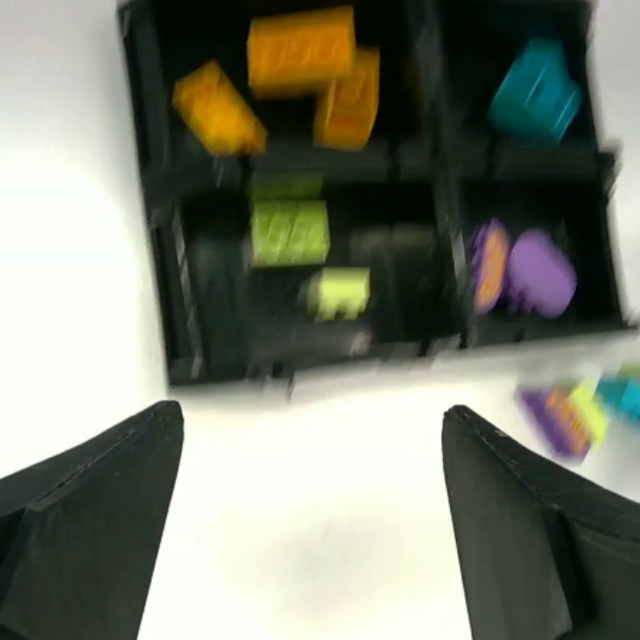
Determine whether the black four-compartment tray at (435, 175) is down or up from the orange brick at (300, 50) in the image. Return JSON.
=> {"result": "down"}
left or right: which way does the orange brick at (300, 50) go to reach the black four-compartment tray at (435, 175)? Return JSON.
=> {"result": "right"}
